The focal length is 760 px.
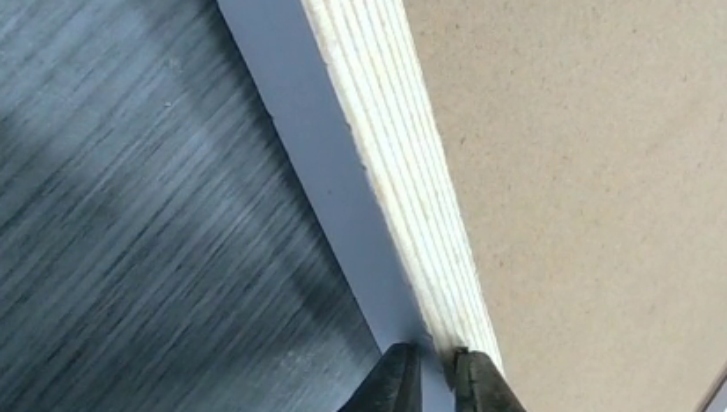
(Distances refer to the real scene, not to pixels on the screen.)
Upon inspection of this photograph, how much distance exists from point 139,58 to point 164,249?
2.8 centimetres

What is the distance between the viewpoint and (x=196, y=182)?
0.372 feet

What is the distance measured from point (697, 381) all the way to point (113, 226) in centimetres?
28.5

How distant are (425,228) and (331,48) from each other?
3.6 centimetres

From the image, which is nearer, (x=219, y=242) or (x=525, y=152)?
(x=219, y=242)

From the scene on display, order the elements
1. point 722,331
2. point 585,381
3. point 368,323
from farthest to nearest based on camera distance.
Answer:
1. point 722,331
2. point 585,381
3. point 368,323

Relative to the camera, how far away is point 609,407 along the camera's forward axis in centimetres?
24.7

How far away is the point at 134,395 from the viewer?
11.8cm

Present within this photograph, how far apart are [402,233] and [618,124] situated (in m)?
0.080

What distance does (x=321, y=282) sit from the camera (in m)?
0.139

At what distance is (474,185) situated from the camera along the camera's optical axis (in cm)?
14.9

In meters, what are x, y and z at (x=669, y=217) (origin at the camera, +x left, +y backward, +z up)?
(-0.092, -0.221, -0.003)

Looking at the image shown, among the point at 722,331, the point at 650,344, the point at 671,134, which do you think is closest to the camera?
the point at 671,134

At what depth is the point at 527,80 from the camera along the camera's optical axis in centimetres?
14.5

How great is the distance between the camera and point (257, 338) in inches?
5.22

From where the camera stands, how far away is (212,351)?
126mm

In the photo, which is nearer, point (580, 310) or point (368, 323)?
point (368, 323)

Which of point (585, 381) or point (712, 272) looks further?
point (712, 272)

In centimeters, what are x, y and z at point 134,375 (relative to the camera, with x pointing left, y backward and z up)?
(3.4, -11.7, -2.6)

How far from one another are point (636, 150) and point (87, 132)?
0.448 feet

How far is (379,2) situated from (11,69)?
4.5 centimetres

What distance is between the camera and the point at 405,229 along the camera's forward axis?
122 millimetres

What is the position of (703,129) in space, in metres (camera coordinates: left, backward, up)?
(-0.099, -0.215, 0.023)
